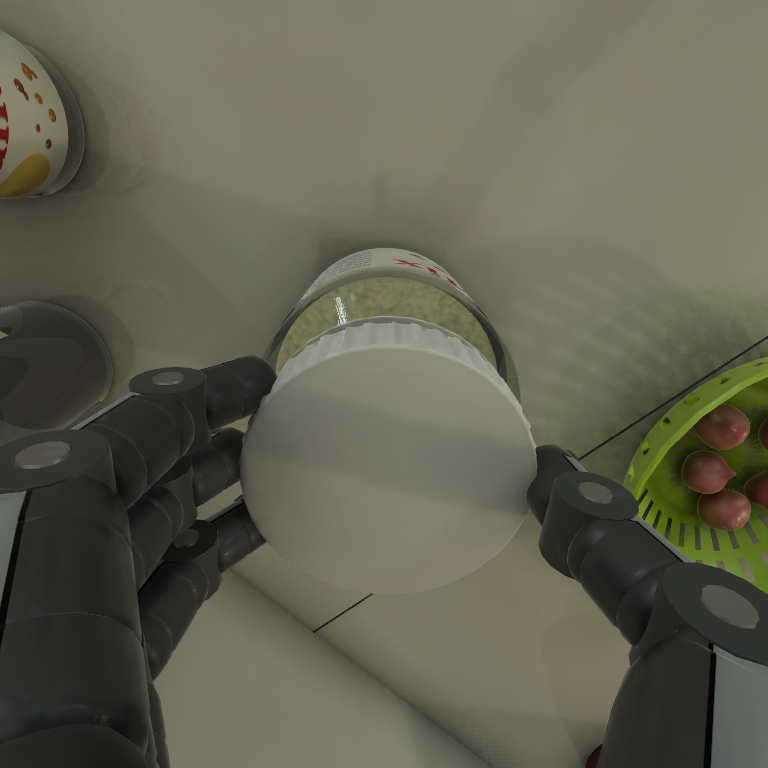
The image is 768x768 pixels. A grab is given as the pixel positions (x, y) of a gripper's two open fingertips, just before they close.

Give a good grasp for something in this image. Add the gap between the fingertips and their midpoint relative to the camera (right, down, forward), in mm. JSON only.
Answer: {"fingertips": [[663, 486], [725, 437]], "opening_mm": 49, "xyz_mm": [206, 52, 297]}

